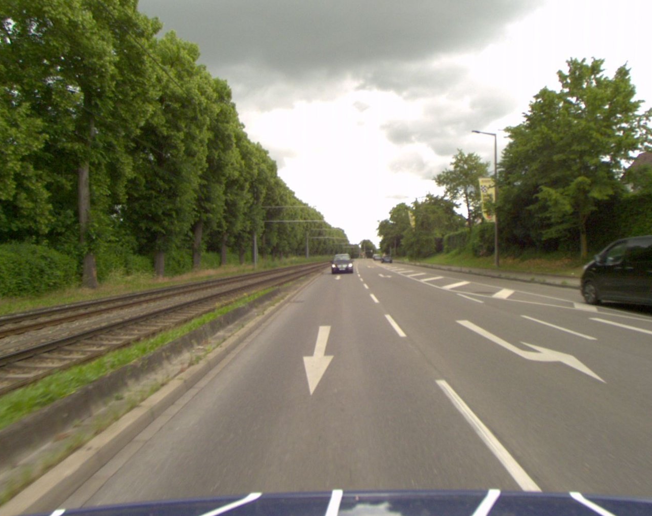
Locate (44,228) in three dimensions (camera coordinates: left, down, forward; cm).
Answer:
(1121, -118, 1884)

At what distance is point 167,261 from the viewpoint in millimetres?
31703

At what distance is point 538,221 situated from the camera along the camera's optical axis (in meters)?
31.0

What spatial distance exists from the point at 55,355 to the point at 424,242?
69716 millimetres

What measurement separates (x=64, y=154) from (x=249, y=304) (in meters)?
14.0

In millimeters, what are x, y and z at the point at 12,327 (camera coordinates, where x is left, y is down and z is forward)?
(8553, 1900, 12944)

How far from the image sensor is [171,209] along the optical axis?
2796 centimetres

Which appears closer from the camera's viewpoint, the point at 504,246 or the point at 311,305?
the point at 311,305

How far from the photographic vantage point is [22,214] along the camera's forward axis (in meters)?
17.9

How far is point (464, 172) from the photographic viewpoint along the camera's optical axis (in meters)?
50.9

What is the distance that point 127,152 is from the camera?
26941 mm

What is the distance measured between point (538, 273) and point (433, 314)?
63.4ft

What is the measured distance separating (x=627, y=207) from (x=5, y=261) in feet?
97.1

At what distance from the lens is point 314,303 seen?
1597cm

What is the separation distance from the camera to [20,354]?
9195 mm

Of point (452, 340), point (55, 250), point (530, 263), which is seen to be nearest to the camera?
point (452, 340)

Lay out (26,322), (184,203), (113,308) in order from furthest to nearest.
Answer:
1. (184,203)
2. (113,308)
3. (26,322)

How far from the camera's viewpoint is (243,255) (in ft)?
175

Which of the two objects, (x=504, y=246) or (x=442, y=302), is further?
(x=504, y=246)

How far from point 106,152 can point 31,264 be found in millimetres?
7529

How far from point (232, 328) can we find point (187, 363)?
2900 mm

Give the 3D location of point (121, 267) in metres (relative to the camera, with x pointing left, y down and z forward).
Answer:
(10.74, 0.48, 24.72)

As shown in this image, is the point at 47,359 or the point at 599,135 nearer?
the point at 47,359
